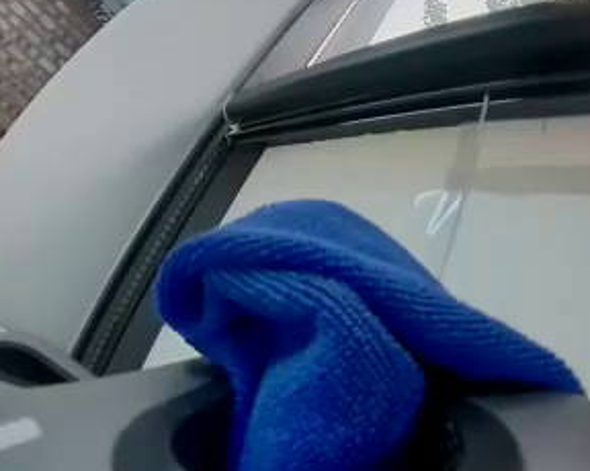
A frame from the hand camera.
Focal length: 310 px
Of the spot at pixel 568,11 and the blue cloth at 320,353, the more remote from the camera is the spot at pixel 568,11.
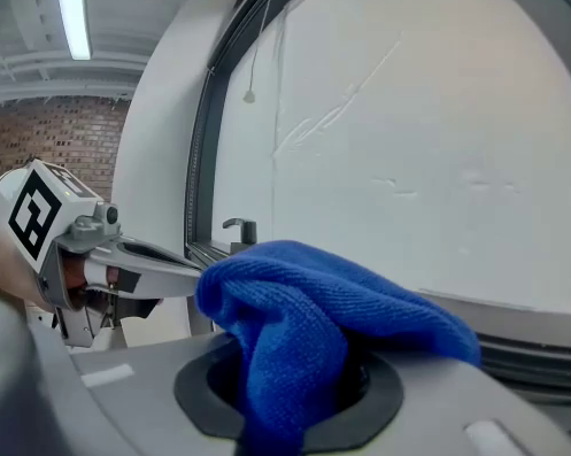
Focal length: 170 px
Of the spot at pixel 182,182 and the spot at pixel 400,319, the more remote from the camera is the spot at pixel 182,182.
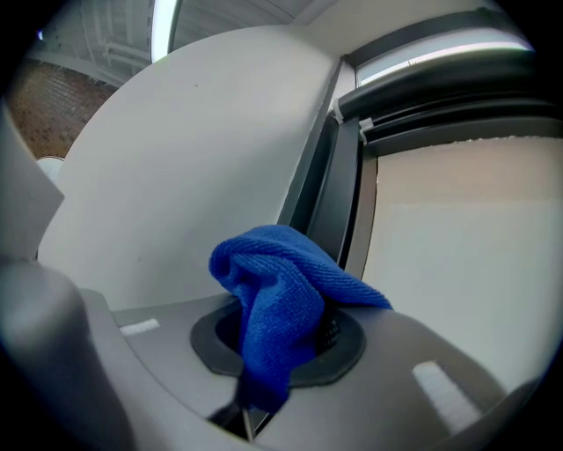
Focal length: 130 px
Of the blue cloth at 281,300 and the spot at pixel 274,141, the more remote from the camera is the spot at pixel 274,141.
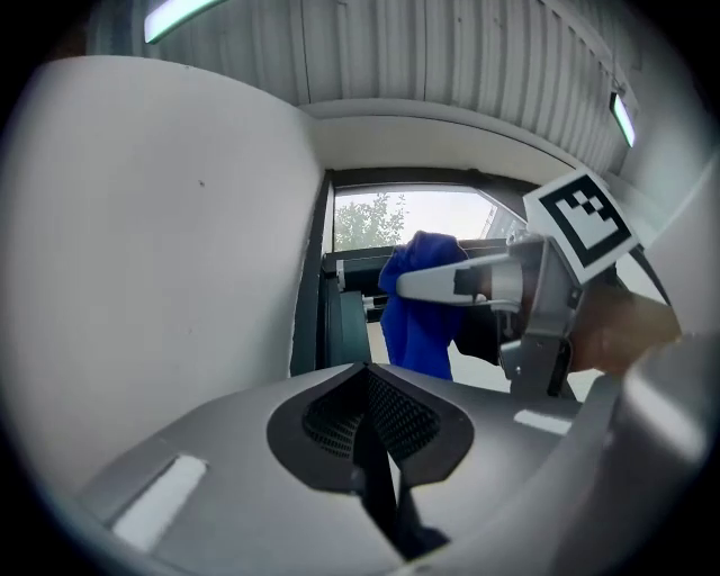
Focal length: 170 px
Of the spot at pixel 237,315 and the spot at pixel 254,279, the more remote from the camera is the spot at pixel 254,279.
